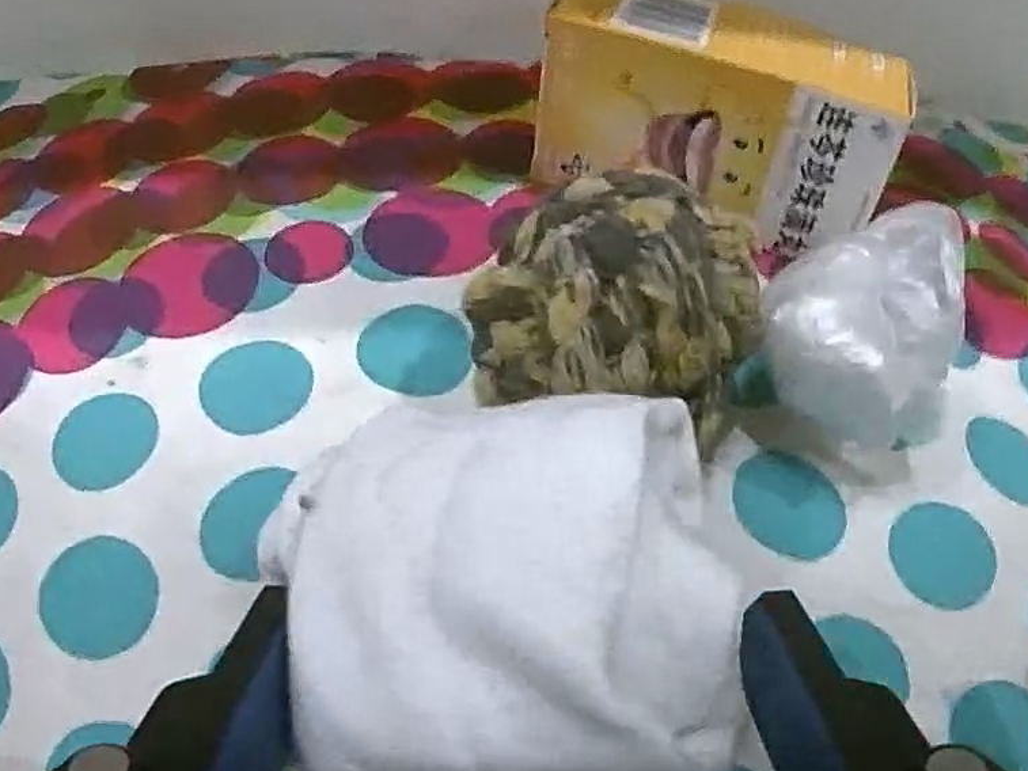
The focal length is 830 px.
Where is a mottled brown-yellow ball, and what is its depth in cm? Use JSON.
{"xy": [617, 293], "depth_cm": 12.8}
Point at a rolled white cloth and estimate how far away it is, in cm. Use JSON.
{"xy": [515, 621], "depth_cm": 9.7}
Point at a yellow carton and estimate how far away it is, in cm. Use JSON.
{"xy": [724, 125], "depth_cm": 18.3}
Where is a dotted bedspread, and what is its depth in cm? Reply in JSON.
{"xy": [106, 444], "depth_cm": 15.7}
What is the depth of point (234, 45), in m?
0.251
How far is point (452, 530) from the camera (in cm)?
10.4
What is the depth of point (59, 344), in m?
0.172
